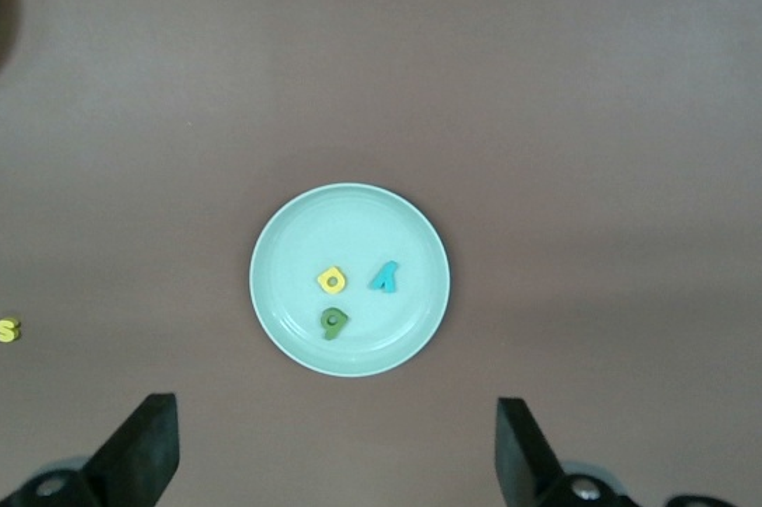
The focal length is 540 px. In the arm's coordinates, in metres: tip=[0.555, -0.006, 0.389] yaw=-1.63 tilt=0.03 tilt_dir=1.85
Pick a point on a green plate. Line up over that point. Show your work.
Green plate: pixel (350, 227)
Where the gripper would land: (374, 223)
Error right in the image ≈ -0.025 m
Error up in the image ≈ -0.004 m
Image right, in the arm's axes = (cos(yaw), sin(yaw)) = (cos(-1.63), sin(-1.63)) = (-0.059, -0.998)
Image up, in the arm's axes = (-sin(yaw), cos(yaw)) = (0.998, -0.059)
Move = error right × image right + error up × image up = -0.025 × (-0.059, -0.998) + (-0.004) × (0.998, -0.059) = (-0.003, 0.025) m
New position = tip + move = (0.555, -0.006) + (-0.003, 0.025) = (0.552, 0.019) m
Length of the move = √((-0.003)² + 0.025²) = 0.025 m
Lined up before the move (within 0.02 m)? 0.025 ≥ 0.02, so no
